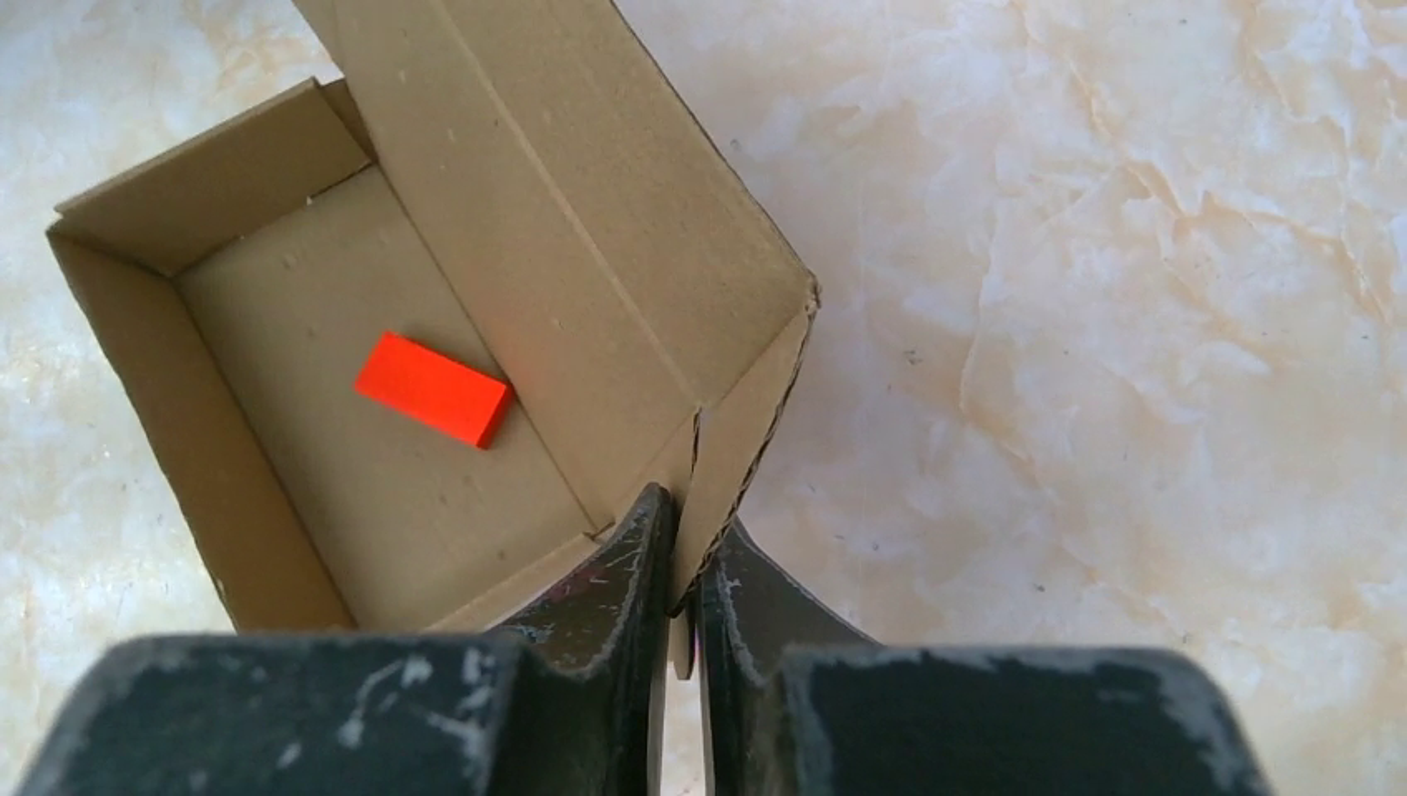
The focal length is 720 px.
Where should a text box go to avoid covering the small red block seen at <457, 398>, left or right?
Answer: Right.
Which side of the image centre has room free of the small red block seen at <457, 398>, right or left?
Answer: Right.
